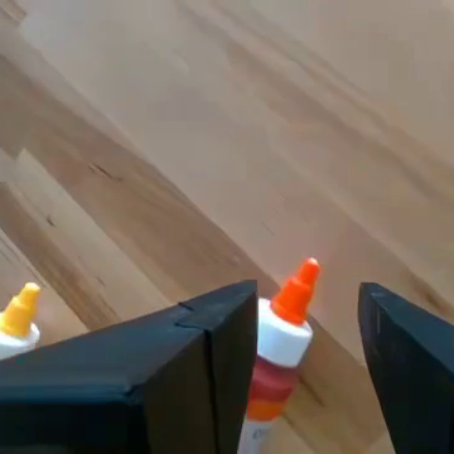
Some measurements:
Before approaching the yellow-capped bottle located at (8, 320), the arm must first move 14 centimetres to the left and 6 centimetres down.
Before approaching the orange-red cap located at (288, 315), the arm must first move 1 centimetre to the left and 3 centimetres down.
The photo places the orange-red cap located at (288, 315) at a depth of 16 centimetres.
